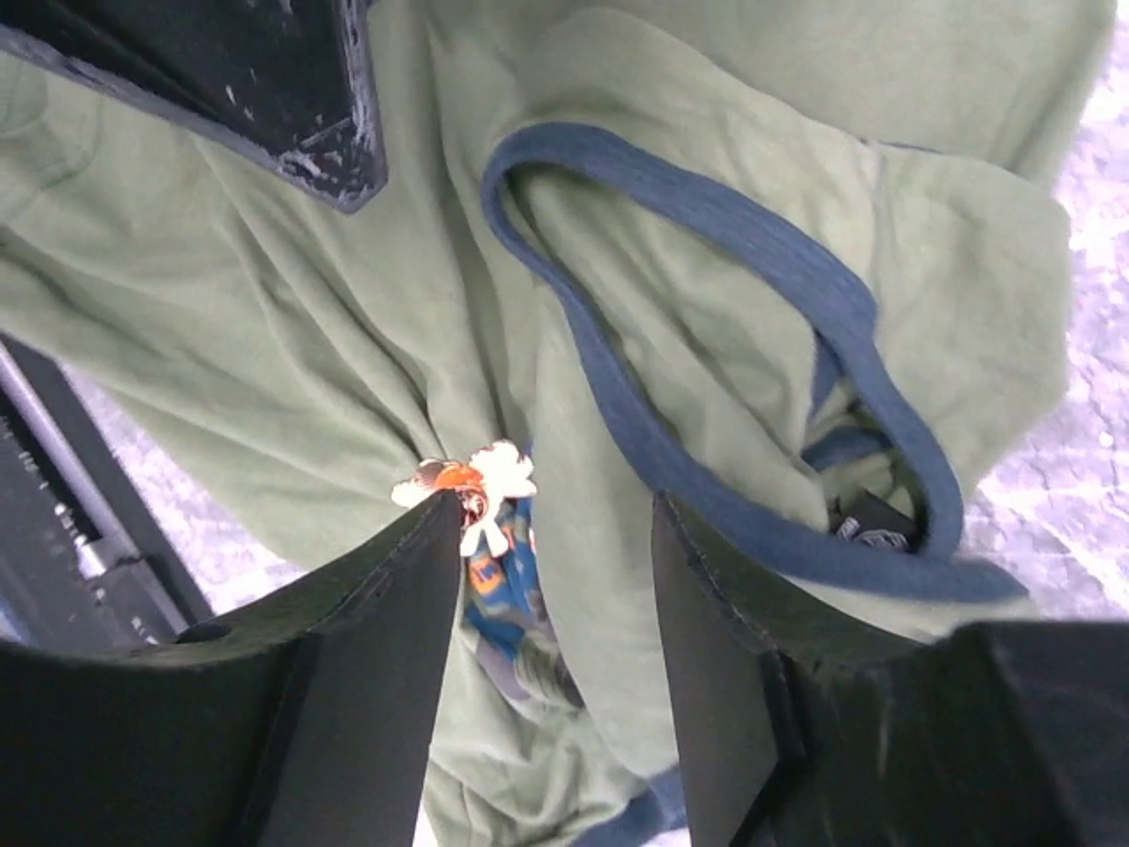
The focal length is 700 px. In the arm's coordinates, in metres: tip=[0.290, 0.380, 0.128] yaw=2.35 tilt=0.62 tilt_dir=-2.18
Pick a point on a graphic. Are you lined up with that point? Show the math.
Graphic: at (508, 592)
Where the gripper would land if lowered straight down: (593, 418)
Error right in the picture: about -0.036 m
Error up in the picture: about -0.076 m
Picture right, in the arm's axes = (cos(yaw), sin(yaw)) = (cos(2.35), sin(2.35)) = (-0.703, 0.711)
Picture up, in the arm's axes = (-sin(yaw), cos(yaw)) = (-0.711, -0.703)
Move = error right * picture right + error up * picture up = -0.036 * (-0.703, 0.711) + (-0.076) * (-0.711, -0.703) = (0.079, 0.028) m
New position = tip + move = (0.290, 0.380) + (0.079, 0.028) = (0.369, 0.408) m
Distance to move = sqrt(0.079^2 + 0.028^2) = 0.084 m
Lined up (within 0.02 m)? 0.084 >= 0.02, so no
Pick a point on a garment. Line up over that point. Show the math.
Garment: at (265, 353)
Where the gripper would land if lowered straight down: (593, 418)
Error right in the picture: about -0.128 m
Error up in the picture: about 0.013 m
Picture right, in the arm's axes = (cos(yaw), sin(yaw)) = (cos(2.35), sin(2.35)) = (-0.703, 0.711)
Picture up, in the arm's axes = (-sin(yaw), cos(yaw)) = (-0.711, -0.703)
Move = error right * picture right + error up * picture up = -0.128 * (-0.703, 0.711) + 0.013 * (-0.711, -0.703) = (0.081, -0.100) m
New position = tip + move = (0.290, 0.380) + (0.081, -0.100) = (0.371, 0.280) m
Distance to move = sqrt(0.081^2 + (-0.100)^2) = 0.129 m
Lined up to begin with (within 0.02 m)? 0.129 >= 0.02, so no
